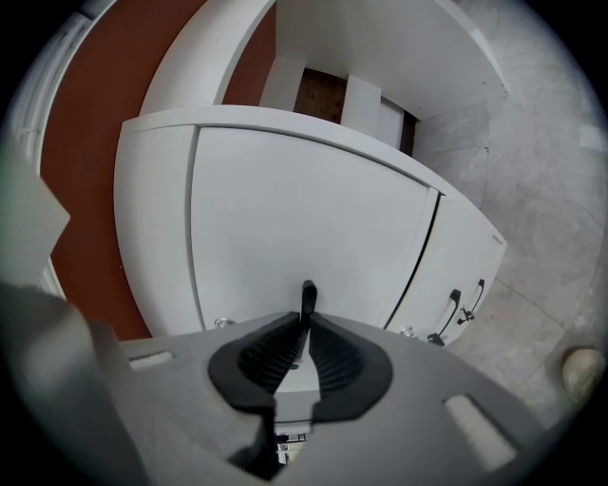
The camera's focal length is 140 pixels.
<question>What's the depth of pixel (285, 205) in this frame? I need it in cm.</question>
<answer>11.3</answer>
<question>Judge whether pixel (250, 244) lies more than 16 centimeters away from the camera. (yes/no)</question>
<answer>no</answer>
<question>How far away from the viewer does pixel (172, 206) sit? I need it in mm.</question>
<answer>100</answer>
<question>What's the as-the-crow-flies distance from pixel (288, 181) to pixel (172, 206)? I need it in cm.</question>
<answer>10.7</answer>
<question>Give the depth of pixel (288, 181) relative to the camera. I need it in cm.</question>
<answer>11.0</answer>
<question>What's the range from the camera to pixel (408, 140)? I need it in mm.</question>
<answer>588</answer>
